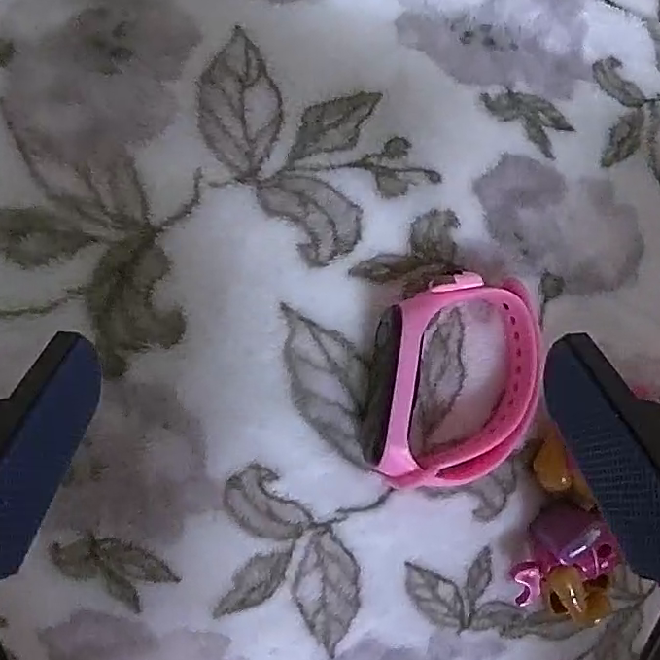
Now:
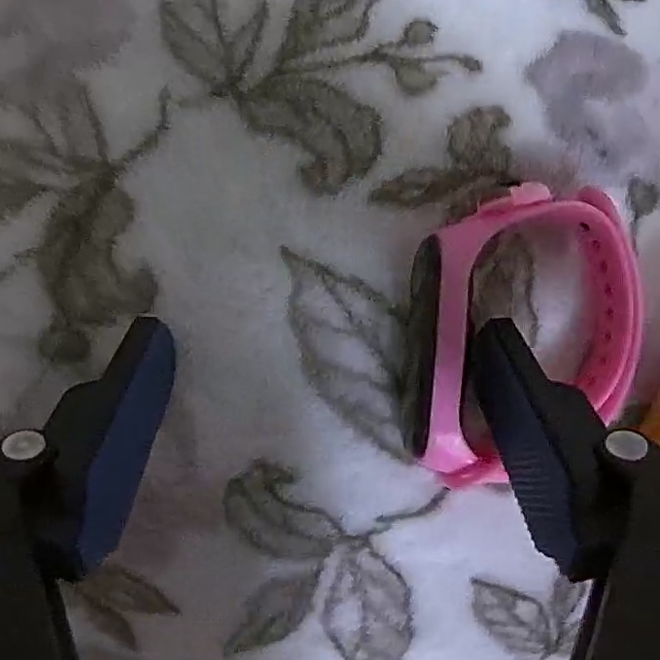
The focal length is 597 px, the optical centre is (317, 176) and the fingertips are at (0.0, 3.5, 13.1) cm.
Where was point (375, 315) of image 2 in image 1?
[346, 359]
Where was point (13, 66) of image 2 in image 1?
[68, 130]
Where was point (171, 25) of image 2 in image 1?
[206, 118]
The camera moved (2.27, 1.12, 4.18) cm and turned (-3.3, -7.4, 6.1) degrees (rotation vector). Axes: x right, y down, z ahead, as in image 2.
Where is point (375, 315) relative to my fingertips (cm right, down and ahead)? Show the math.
Match in image 1: (346, 359)
Lens distortion: small
Corrected for the turn = (346, 359) rotated by (3.3, 7.4, -6.1) degrees = (441, 317)
Shift in x = 441 - 375 = 66 px
Pixels from centre = 441 - 317 = 124 px
Depth = (focal length · move right - pixels from centre · move ahead) / shift = (597 · 2.27 - 124 · 4.18) / 66 = (1355.19 - 518.32) / 66 = 836.87 / 66 = 12.7 cm
Right of the camera = (x - centre x) · depth / focal length = (375 - 317) · 12.7 / 597 = 1.2 cm
Down from the camera = (y - centre y) · depth / focal length = (315 - 176) · 12.7 / 597 = 3.0 cm
Offset = (right, down, depth) - fingertips = (1.2, 3.0, 12.7) - (0.0, 3.5, 13.1) = (1.2, -0.5, -0.4) cm
Between the fingers? yes
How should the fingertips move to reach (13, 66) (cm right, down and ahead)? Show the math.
Match in image 1: (68, 130)
Lens distortion: too large to triangulate
Estimated depth ≈ 13.6 cm
Right of the camera ≈ -7.8 cm
Down from the camera ≈ -2.8 cm
Offset = (right, down, depth) - fingertips = (-7.8, -2.8, 13.6) - (0.0, 3.5, 13.1) = (-7.8, -6.3, 0.5) cm
Between the fingers? no
